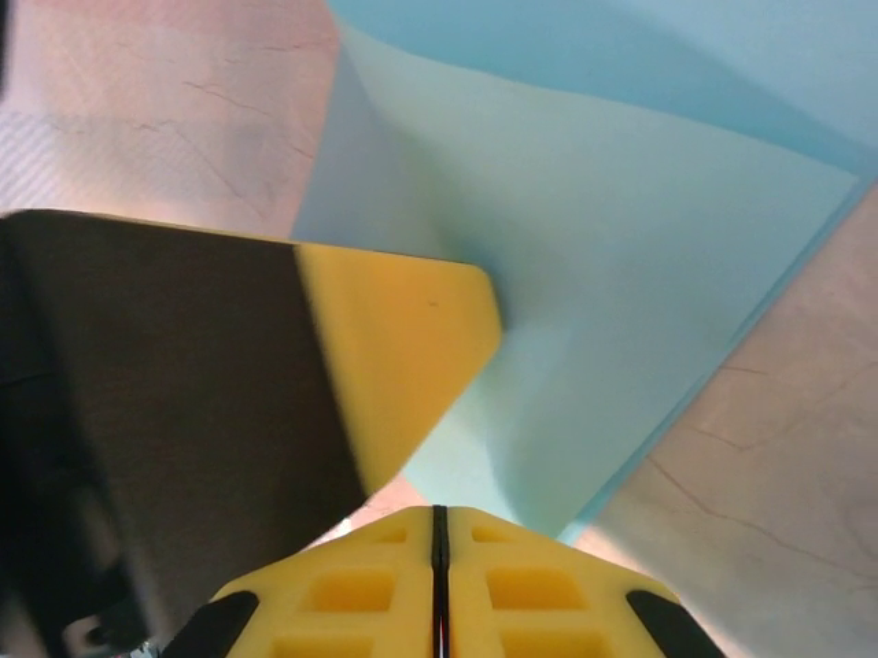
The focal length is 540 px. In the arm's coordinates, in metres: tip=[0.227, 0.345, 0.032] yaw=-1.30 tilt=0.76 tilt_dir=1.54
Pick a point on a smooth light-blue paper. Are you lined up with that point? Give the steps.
Smooth light-blue paper: pixel (638, 177)
Going straight down, the gripper lands at: (513, 484)
Gap right in the picture ≈ 0.022 m
Gap up in the picture ≈ 0.059 m
Picture right, in the arm's axes = (cos(yaw), sin(yaw)) = (cos(-1.30), sin(-1.30)) = (0.267, -0.964)
Picture up, in the arm's axes = (-sin(yaw), cos(yaw)) = (0.964, 0.267)
Move = gap right × picture right + gap up × picture up = 0.022 × (0.267, -0.964) + 0.059 × (0.964, 0.267) = (0.063, -0.005) m
New position = tip + move = (0.227, 0.345) + (0.063, -0.005) = (0.290, 0.340) m
Distance to move = √(0.063² + (-0.005)²) = 0.063 m
Lined up (within 0.02 m)? 0.063 ≥ 0.02, so no
